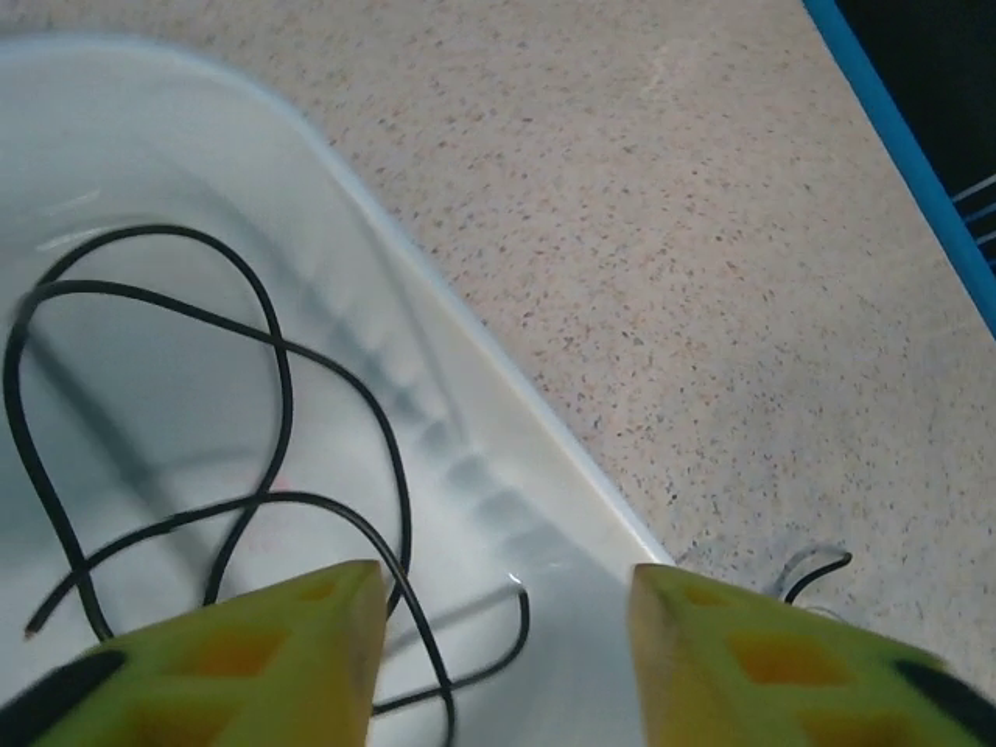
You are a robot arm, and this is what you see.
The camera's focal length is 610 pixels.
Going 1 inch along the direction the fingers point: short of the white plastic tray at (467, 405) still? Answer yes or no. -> Yes.
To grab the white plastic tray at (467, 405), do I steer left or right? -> left
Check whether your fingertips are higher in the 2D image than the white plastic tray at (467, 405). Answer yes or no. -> No.
